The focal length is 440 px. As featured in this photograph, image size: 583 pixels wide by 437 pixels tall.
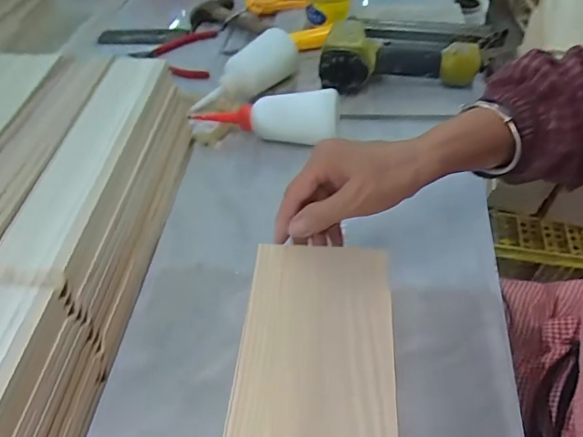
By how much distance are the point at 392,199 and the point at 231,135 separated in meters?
0.276

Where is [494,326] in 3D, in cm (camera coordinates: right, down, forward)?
(16.5, 8.8, 35.9)

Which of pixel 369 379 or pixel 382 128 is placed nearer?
pixel 369 379

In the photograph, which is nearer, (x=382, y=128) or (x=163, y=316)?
(x=163, y=316)

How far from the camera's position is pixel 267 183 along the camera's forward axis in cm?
49.2

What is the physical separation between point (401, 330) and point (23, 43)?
0.926 m

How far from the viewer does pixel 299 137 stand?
0.512 metres

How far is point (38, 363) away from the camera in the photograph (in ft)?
0.920

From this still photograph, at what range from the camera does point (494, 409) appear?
0.318 m

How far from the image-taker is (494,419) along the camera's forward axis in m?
0.314

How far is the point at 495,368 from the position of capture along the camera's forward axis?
0.337 meters

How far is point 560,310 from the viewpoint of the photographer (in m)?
0.426

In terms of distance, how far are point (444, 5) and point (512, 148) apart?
51.2cm

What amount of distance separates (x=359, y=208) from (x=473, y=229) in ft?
0.558

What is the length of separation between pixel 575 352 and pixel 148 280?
0.371 metres

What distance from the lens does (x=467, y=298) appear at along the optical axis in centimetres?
37.7

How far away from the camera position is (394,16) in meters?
0.655

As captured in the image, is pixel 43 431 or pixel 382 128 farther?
pixel 382 128

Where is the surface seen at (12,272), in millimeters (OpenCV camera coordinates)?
(-191, 37, 301)

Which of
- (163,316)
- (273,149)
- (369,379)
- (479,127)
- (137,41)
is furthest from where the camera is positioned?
(137,41)

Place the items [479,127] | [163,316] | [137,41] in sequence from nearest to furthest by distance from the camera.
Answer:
1. [479,127]
2. [163,316]
3. [137,41]

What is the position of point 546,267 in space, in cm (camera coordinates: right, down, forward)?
(51.8, 10.0, 89.4)

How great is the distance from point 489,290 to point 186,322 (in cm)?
26.2
